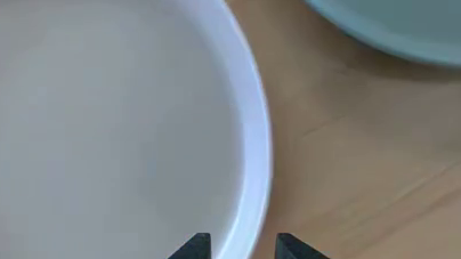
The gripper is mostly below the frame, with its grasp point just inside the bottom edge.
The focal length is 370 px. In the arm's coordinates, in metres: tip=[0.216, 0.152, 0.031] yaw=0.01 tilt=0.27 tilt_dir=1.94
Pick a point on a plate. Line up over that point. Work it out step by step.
Plate: at (65, 142)
Spot straight below the gripper: (248, 225)
Offset right in the image ≈ -0.077 m
Offset up in the image ≈ 0.033 m
Image right, in the arm's axes = (cos(yaw), sin(yaw)) = (cos(0.01), sin(0.01)) = (1.000, 0.010)
Image up, in the arm's axes = (-sin(yaw), cos(yaw)) = (-0.010, 1.000)
Move = offset right · image right + offset up · image up = -0.077 · (1.000, 0.010) + 0.033 · (-0.010, 1.000) = (-0.077, 0.032) m
Target = tip + move = (0.216, 0.152) + (-0.077, 0.032) = (0.139, 0.184) m
Length of the move = √((-0.077)² + 0.032²) = 0.083 m
Lined up to begin with (within 0.02 m)? 0.083 ≥ 0.02, so no
